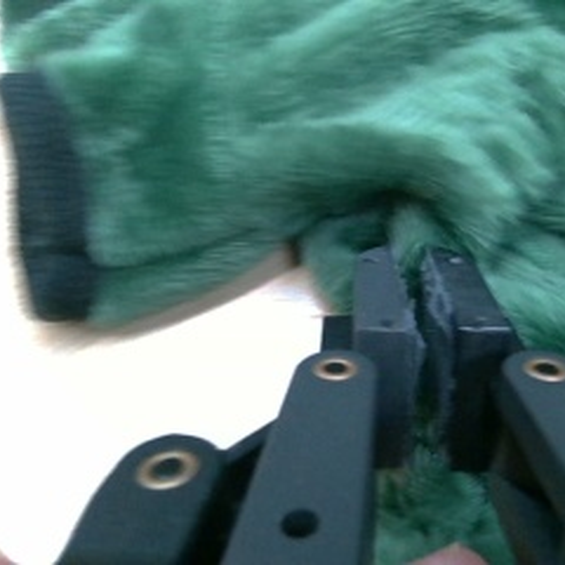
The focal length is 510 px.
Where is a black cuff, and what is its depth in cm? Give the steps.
Pixel: (62, 271)
Edges: (30, 73), (66, 320)
Apparent span = sqrt((66 - 30)**2 + (320 - 73)**2) = 250 px
Real span ~ 4.9 cm
Depth = focal length * real span / apparent span = 510 * 4.9 / 250 = 10.0 cm
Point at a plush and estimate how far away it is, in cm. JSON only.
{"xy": [342, 125], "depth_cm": 10.3}
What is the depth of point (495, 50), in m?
0.121
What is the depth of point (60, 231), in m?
0.100
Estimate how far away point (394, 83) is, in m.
0.115
